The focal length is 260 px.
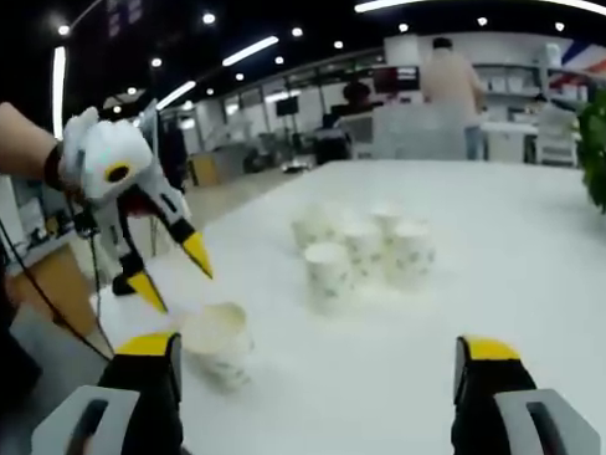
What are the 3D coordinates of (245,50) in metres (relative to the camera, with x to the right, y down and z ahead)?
(-1.085, -3.190, 3.915)

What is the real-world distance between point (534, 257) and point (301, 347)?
397mm

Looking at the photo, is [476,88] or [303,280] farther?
[476,88]

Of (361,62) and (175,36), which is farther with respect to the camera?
(361,62)

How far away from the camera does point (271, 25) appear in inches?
135.57

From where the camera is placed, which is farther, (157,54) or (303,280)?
(157,54)

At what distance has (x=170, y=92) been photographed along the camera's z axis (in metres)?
4.722

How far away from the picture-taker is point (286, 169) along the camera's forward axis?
4826mm

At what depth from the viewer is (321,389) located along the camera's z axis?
0.750ft

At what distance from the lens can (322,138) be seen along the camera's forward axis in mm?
4474

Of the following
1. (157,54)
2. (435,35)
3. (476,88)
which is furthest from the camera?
(435,35)

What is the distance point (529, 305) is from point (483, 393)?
301 mm

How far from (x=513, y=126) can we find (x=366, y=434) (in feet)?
10.054

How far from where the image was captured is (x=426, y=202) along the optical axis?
2.026ft

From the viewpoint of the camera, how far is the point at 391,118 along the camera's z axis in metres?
1.120

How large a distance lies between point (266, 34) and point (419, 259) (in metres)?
4.887

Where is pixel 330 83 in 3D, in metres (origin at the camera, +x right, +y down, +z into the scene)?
(0.544, -2.919, 4.784)

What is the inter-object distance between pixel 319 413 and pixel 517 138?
2.915 m

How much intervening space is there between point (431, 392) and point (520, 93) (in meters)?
5.104

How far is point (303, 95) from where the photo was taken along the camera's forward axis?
4947 millimetres

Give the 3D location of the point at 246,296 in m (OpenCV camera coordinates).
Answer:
(-0.091, 0.110, 0.406)

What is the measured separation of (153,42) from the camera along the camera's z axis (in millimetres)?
2764

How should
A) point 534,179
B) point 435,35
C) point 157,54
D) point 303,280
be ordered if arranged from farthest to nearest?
point 435,35 → point 157,54 → point 534,179 → point 303,280
